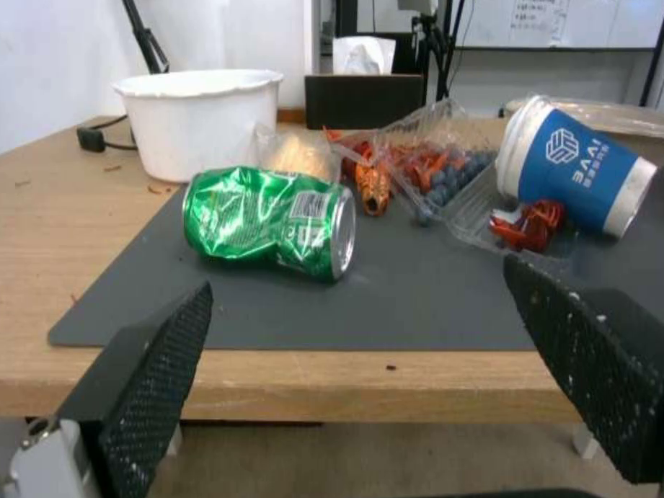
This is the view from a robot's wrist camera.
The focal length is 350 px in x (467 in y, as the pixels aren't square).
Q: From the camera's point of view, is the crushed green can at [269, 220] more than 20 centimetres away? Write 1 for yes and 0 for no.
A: 1
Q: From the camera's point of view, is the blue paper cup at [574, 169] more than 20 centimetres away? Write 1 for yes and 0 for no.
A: 1
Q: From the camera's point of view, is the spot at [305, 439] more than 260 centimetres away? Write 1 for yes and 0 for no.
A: 0
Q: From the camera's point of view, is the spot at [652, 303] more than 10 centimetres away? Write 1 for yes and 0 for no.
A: 1
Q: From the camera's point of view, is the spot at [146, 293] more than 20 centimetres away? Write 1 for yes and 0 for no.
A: 1
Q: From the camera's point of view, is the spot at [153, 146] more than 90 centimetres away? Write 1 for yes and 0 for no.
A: 0
